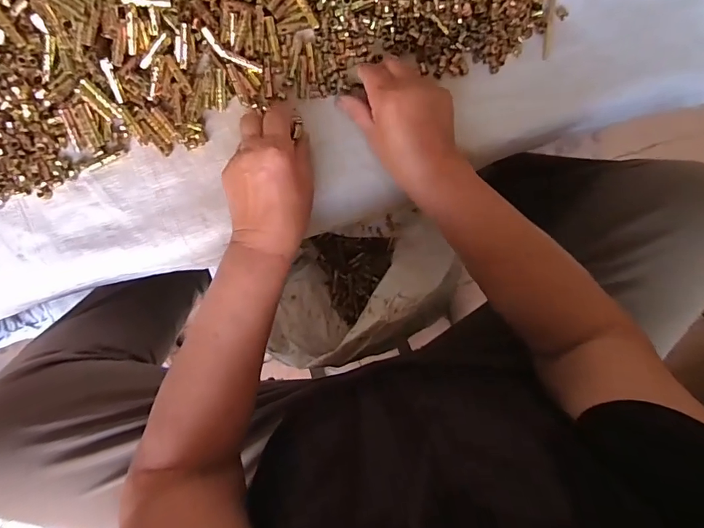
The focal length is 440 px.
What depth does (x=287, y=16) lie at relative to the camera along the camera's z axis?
1.424 ft

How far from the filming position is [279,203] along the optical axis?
37.7 centimetres

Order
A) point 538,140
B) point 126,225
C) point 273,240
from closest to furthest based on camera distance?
1. point 273,240
2. point 126,225
3. point 538,140

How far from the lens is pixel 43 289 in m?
0.43

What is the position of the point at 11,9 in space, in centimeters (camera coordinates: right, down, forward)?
(-29.5, -22.1, 38.2)

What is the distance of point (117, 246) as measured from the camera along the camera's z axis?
431mm

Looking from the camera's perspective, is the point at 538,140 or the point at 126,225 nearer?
the point at 126,225

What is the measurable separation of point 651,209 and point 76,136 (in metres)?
0.60

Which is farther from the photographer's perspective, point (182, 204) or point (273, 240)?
point (182, 204)

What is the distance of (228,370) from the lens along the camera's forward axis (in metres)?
0.37

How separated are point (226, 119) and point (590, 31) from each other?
389mm

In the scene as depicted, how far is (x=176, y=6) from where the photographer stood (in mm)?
395

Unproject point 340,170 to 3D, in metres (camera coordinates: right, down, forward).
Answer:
(-0.013, -0.100, 0.470)

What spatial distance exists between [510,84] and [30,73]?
1.517 feet

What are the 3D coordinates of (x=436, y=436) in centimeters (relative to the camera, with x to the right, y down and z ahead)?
(6.2, 12.8, 32.7)

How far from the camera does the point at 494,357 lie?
426 mm

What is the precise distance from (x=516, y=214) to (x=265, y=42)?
29.3cm

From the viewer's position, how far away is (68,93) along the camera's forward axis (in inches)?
16.17

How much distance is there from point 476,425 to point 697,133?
1115 mm

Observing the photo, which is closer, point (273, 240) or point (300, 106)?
point (273, 240)

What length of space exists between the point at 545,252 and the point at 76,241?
444 mm

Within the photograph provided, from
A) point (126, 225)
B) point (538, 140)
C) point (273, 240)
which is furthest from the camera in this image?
point (538, 140)

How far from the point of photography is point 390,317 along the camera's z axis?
1.631ft
